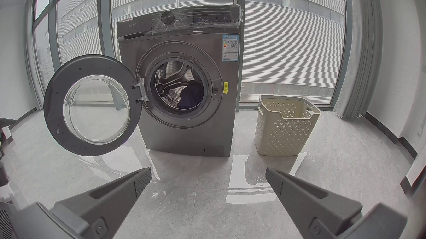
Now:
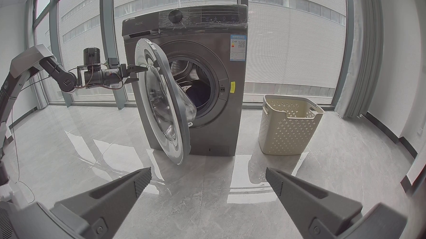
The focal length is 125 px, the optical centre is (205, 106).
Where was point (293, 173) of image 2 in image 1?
[292, 174]
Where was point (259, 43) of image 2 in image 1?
[257, 43]
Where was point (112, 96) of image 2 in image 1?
[110, 96]
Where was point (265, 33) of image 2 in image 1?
[261, 33]
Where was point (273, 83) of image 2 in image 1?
[270, 84]
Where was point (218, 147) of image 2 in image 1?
[213, 147]
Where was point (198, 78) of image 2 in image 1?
[193, 78]
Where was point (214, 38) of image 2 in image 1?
[206, 38]
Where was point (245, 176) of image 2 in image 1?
[242, 176]
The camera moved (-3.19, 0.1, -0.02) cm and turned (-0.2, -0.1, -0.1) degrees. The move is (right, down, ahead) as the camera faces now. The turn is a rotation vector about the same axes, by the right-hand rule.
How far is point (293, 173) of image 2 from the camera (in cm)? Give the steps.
Same point in image 1: (292, 174)
Lens distortion: too large to triangulate
Depth ≈ 60.8 cm
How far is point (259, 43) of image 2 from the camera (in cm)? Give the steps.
Same point in image 1: (257, 43)
Lens distortion: too large to triangulate
Depth ≈ 107.5 cm
